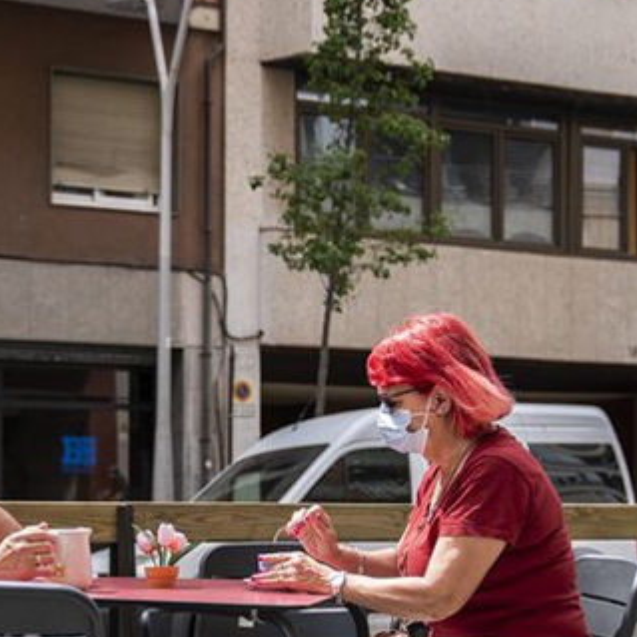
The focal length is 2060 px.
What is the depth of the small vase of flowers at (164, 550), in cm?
512.7
